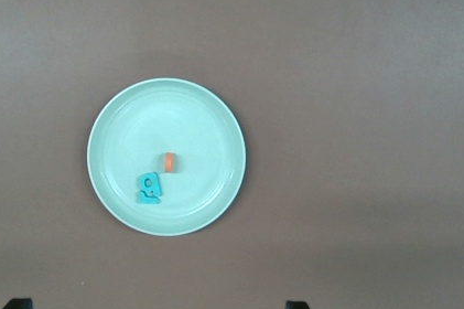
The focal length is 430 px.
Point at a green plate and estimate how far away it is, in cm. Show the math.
Position in the image: (160, 115)
Edges: (87, 157), (245, 157)
Size in pixels = 245 − 87 = 158 px
Actual size ≈ 19.8 cm
Depth = focal length × actual size / size in pixels = 430 × 19.8 / 158 = 53.9 cm
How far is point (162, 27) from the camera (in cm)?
53.9
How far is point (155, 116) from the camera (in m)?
0.55
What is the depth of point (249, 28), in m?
0.54
